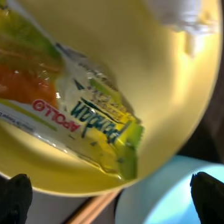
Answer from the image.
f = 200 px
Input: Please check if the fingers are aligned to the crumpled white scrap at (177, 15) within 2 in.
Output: No
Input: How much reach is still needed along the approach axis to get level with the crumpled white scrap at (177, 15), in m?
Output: 0.085 m
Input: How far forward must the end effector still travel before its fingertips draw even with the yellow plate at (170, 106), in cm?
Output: 8.1 cm
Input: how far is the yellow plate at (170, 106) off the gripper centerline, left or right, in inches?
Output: 2.0 in to the right
